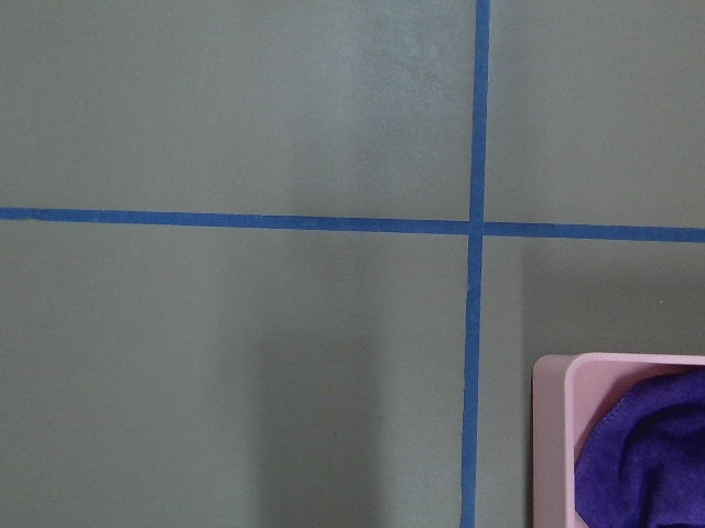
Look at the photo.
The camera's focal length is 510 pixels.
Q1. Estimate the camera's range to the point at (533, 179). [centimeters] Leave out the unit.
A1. 36.4

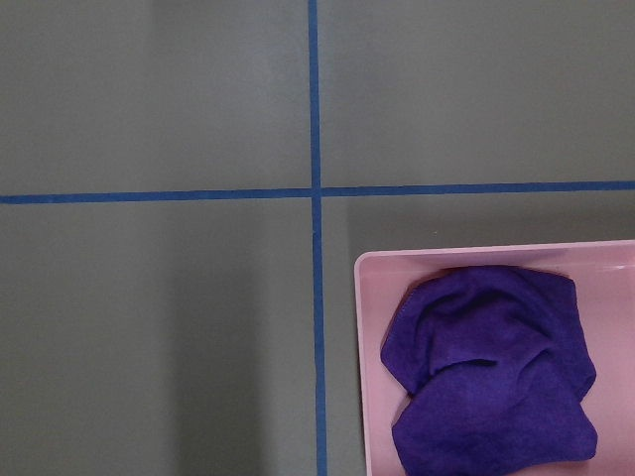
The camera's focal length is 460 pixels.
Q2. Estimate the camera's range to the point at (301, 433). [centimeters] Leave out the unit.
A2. 45.7

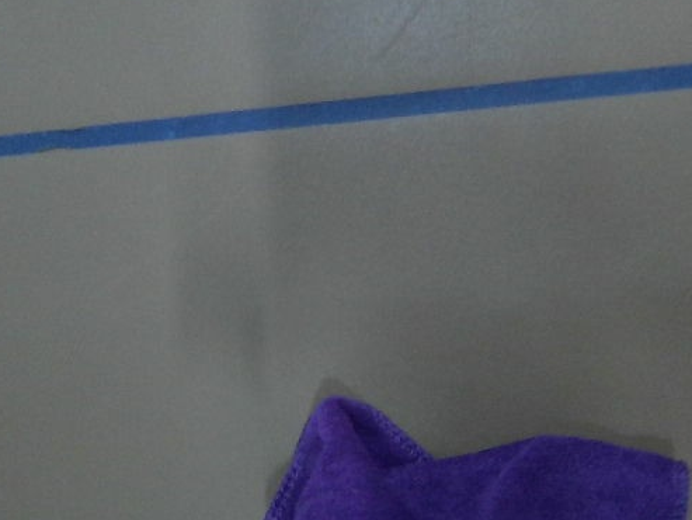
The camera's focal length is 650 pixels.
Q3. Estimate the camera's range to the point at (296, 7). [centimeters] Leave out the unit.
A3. 27.5

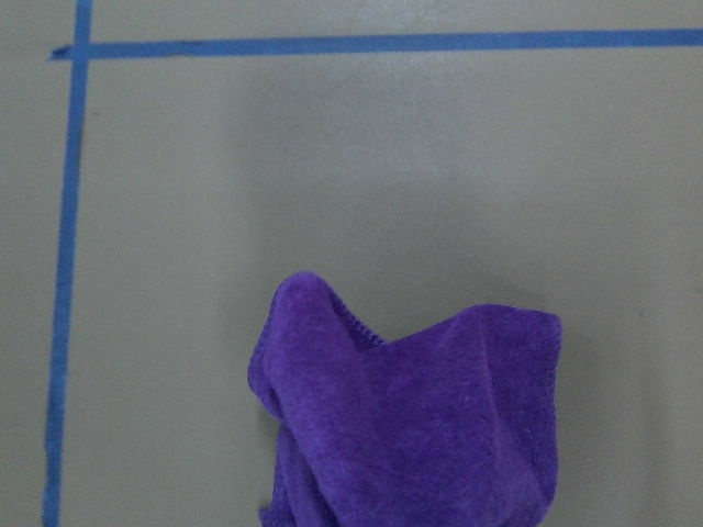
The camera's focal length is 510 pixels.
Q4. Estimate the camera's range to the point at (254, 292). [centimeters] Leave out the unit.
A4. 30.1

